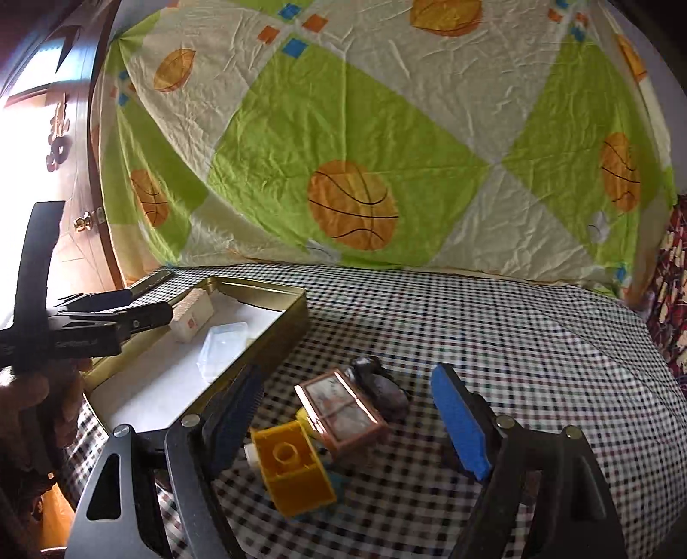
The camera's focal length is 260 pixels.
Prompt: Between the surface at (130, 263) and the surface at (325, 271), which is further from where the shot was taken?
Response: The surface at (130, 263).

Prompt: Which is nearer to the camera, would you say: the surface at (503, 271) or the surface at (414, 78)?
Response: The surface at (414, 78).

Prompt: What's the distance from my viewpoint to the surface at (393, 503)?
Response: 14.6 cm.

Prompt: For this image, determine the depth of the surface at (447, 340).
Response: 30.9 cm.

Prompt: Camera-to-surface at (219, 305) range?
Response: 39.1 cm.

